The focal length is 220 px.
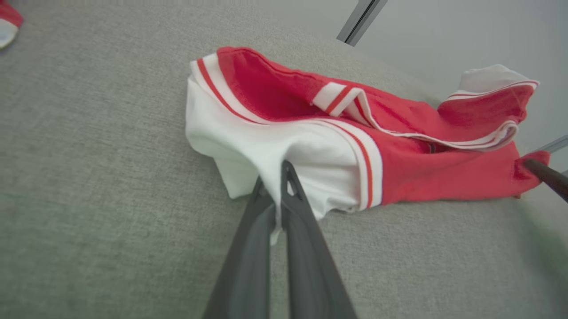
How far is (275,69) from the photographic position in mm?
122

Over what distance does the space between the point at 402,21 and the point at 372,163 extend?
0.656 metres

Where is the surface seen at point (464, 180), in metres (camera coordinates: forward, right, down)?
(0.198, 0.170, 0.026)

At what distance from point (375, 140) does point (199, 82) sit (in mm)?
101

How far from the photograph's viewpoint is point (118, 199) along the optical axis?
9.9cm

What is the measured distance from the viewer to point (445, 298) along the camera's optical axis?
13.8 centimetres

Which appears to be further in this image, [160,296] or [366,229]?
[366,229]

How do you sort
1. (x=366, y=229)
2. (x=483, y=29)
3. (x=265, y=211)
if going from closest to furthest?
(x=265, y=211) < (x=366, y=229) < (x=483, y=29)

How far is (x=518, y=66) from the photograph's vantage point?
0.651m

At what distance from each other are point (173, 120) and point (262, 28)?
16.9 centimetres

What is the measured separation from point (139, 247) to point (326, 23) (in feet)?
2.221

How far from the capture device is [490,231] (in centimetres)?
19.2

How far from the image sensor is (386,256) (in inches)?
5.40

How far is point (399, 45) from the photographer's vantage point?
25.02 inches

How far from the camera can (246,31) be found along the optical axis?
8.65 inches

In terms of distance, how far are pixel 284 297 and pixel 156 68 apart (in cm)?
16.0

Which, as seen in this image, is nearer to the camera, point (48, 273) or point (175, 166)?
point (48, 273)

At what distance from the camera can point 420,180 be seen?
163 mm

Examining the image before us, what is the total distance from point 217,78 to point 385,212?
0.469 feet

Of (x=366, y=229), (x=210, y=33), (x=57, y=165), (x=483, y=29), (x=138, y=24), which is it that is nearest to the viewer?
(x=57, y=165)

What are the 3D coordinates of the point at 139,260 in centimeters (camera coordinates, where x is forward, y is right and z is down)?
(9.1, -6.1, 4.6)

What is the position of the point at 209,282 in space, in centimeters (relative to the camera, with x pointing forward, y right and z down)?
(9.7, -3.3, 5.9)
